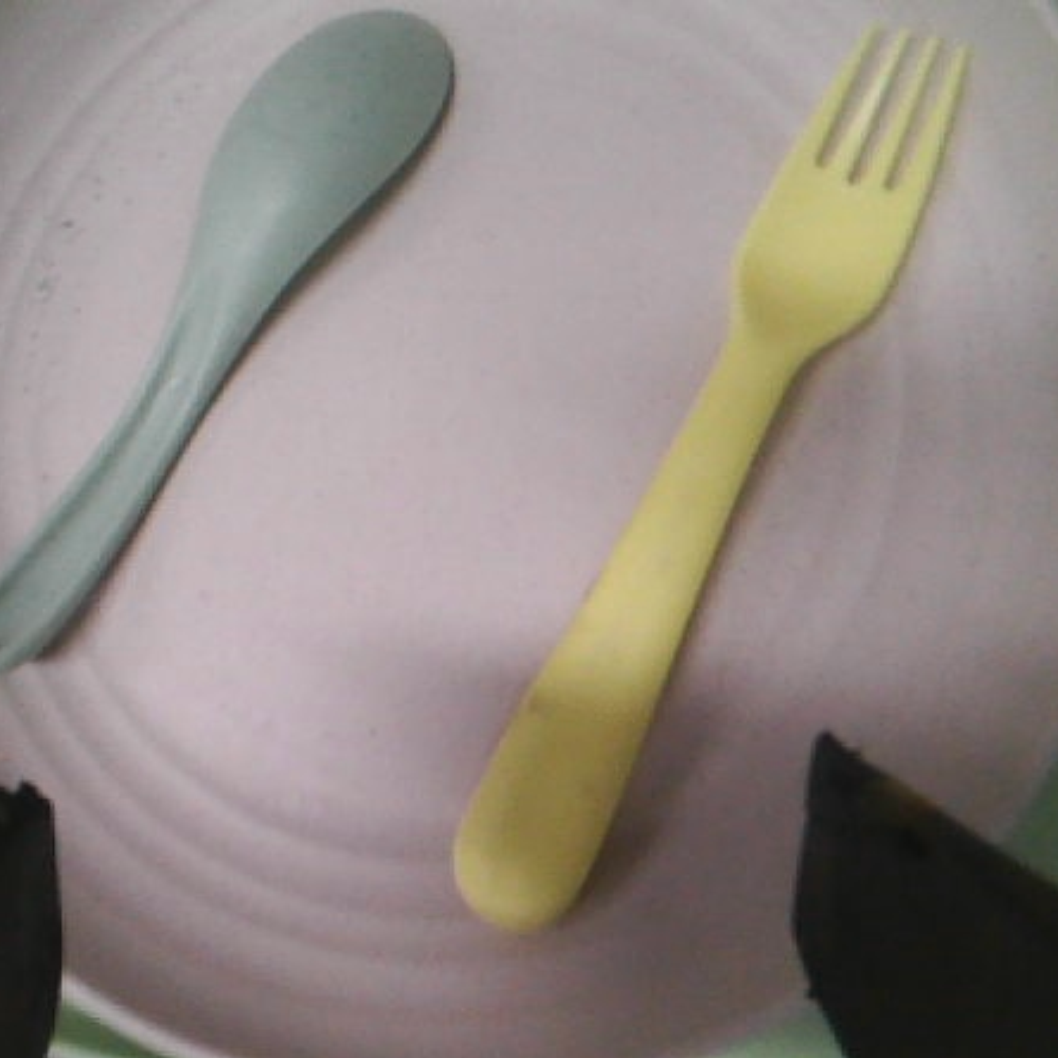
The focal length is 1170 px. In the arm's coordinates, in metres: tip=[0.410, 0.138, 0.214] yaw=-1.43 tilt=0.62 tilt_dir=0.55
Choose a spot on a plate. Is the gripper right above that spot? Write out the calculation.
Plate: pixel (257, 735)
Going straight down, the gripper lands at: (555, 831)
Offset right in the picture ≈ -0.057 m
Offset up in the picture ≈ 0.017 m
Picture right, in the arm's axes = (cos(yaw), sin(yaw)) = (cos(-1.43), sin(-1.43)) = (0.140, -0.990)
Picture up, in the arm's axes = (-sin(yaw), cos(yaw)) = (0.990, 0.140)
Move = offset right × picture right + offset up × picture up = -0.057 × (0.140, -0.990) + 0.017 × (0.990, 0.140) = (0.009, 0.059) m
Target = tip + move = (0.410, 0.138) + (0.009, 0.059) = (0.419, 0.197) m
Distance to move = √(0.009² + 0.059²) = 0.060 m
Lined up (within 0.02 m)? 0.060 ≥ 0.02, so no
